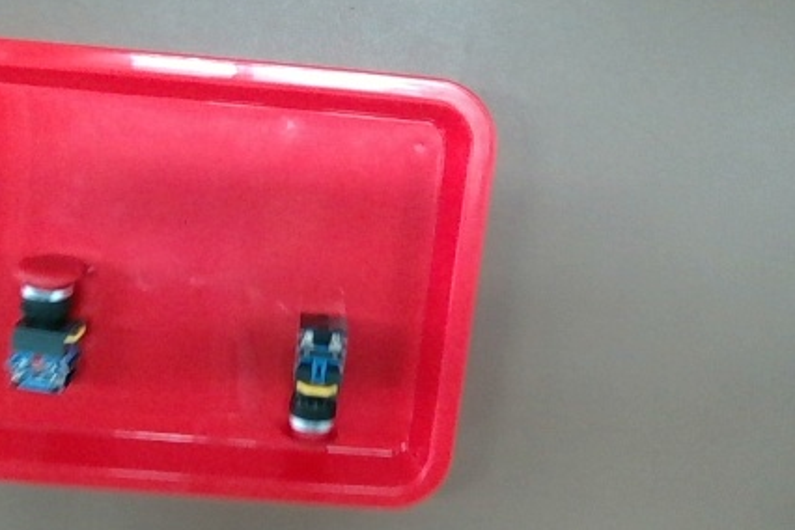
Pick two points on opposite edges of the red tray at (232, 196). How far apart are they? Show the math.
Real span ≈ 25.8 cm
Opposite edges: (160, 489), (199, 58)
Span in the image = √((199 - 160)² + (489 - 58)²) = 433 px
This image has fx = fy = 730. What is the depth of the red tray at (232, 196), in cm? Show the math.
Distance = focal length · real span / span in the image = 730 · 25.8 / 433 = 43.5 cm
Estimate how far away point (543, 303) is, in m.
0.457
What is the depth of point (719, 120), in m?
0.431
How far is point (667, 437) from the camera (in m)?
0.482
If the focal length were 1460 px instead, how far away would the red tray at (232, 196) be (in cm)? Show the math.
Distance = focal length · real span / span in the image = 1460 · 25.8 / 433 = 87.0 cm
